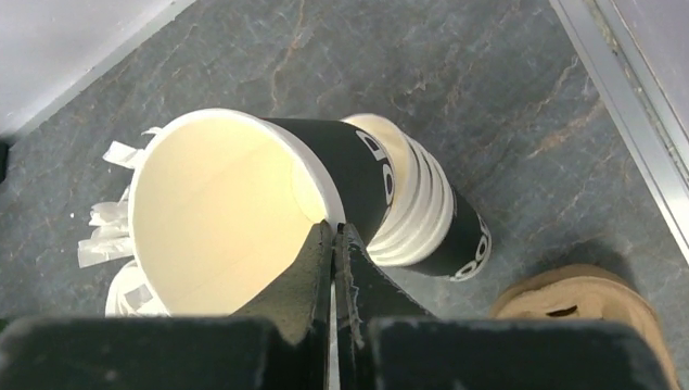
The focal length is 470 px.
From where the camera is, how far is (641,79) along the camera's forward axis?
14.49 inches

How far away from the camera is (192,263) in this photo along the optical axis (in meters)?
0.188

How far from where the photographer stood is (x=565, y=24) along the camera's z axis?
383mm

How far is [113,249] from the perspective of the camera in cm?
32.4

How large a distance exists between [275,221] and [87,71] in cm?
55.7

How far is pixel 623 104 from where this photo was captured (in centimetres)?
37.0

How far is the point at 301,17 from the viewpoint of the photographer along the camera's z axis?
0.488m

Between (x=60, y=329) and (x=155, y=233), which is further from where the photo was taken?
(x=155, y=233)

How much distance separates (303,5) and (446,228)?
1.000 feet

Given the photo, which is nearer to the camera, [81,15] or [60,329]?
[60,329]

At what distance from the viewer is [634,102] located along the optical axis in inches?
14.49

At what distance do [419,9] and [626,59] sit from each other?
0.180m

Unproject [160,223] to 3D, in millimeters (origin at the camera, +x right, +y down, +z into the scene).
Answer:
(-71, 11, 179)

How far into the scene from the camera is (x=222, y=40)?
0.532 meters

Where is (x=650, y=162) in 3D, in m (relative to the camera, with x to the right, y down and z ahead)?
(0.237, -0.025, 0.363)

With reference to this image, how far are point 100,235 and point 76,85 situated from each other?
0.428 meters

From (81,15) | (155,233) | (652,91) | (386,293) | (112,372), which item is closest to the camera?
(112,372)

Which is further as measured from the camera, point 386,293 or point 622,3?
point 622,3

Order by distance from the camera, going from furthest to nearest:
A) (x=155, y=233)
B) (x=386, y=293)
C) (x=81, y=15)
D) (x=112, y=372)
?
(x=81, y=15) → (x=155, y=233) → (x=386, y=293) → (x=112, y=372)

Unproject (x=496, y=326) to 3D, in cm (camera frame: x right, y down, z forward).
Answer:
(1.1, 0.9, 3.4)

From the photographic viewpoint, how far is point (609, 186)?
14.65 inches

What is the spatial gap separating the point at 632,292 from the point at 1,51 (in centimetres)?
68.8

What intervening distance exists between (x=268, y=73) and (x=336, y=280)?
43.9 centimetres
